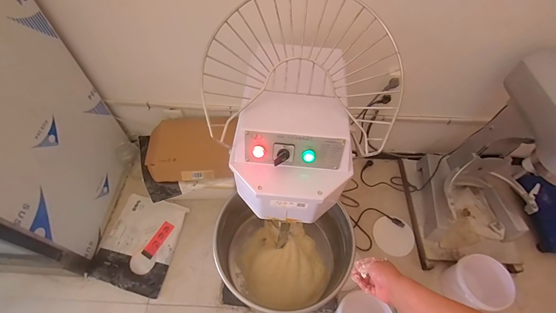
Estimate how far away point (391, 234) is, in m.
1.266
